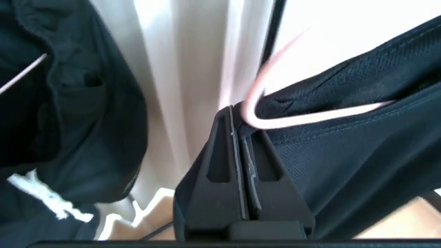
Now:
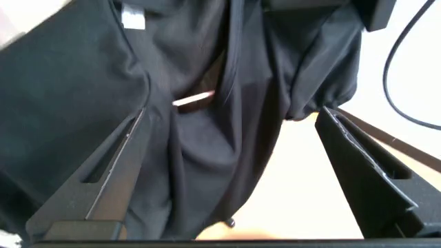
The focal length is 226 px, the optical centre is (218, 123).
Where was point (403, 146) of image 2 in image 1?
out of view
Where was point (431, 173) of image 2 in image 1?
out of view
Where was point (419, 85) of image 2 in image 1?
out of view
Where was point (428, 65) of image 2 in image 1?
out of view
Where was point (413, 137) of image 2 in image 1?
out of view
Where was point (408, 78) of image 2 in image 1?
out of view
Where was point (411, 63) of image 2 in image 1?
out of view
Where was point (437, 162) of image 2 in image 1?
out of view
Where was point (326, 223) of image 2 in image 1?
out of view
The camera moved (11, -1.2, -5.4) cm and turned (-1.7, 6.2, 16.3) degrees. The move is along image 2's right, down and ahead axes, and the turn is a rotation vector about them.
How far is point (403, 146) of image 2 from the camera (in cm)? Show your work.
Match in image 1: out of view, so can't triangulate
Depth by eye ~ 127.5 cm
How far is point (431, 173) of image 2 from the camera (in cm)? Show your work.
Match in image 1: out of view, so can't triangulate
Depth by eye ~ 121.3 cm
